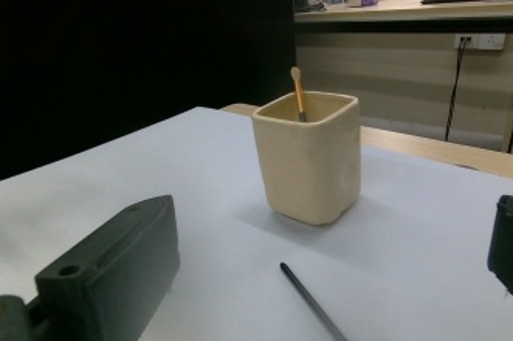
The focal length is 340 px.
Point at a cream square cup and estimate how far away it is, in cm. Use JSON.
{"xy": [309, 155], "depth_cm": 28.4}
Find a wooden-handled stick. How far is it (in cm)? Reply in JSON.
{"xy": [299, 92], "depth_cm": 34.4}
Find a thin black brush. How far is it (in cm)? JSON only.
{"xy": [324, 315], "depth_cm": 24.2}
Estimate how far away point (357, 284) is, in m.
0.266
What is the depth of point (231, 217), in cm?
36.0
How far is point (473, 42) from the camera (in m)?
1.256
